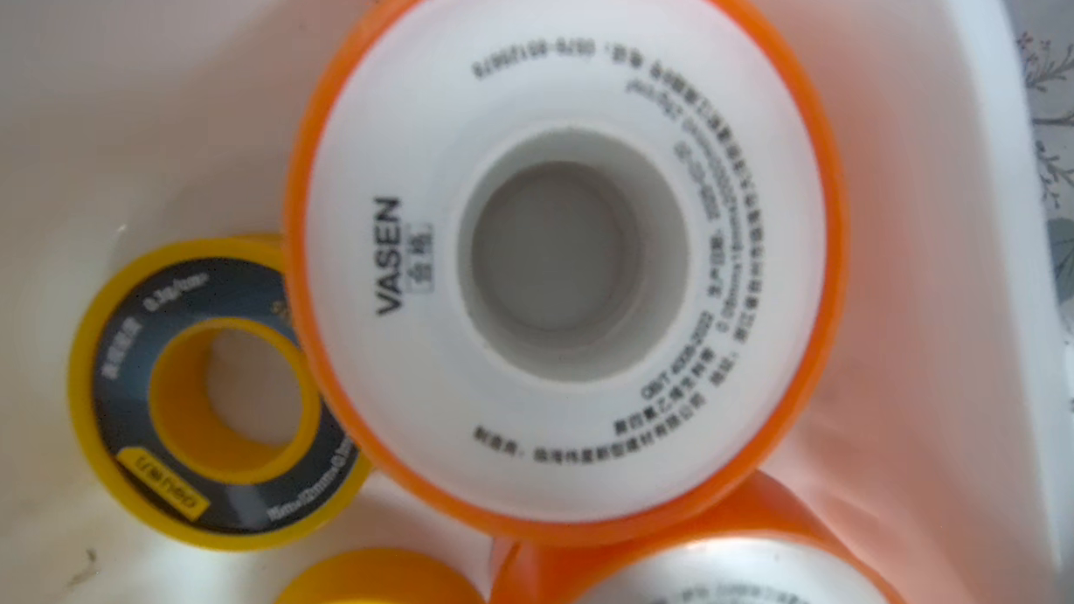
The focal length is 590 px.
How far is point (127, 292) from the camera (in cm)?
10.1
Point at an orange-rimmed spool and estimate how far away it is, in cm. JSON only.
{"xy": [566, 93], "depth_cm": 6.8}
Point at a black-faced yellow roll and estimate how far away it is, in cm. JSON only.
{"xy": [228, 490], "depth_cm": 11.0}
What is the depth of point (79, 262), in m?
0.108
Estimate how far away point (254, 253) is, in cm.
10.1
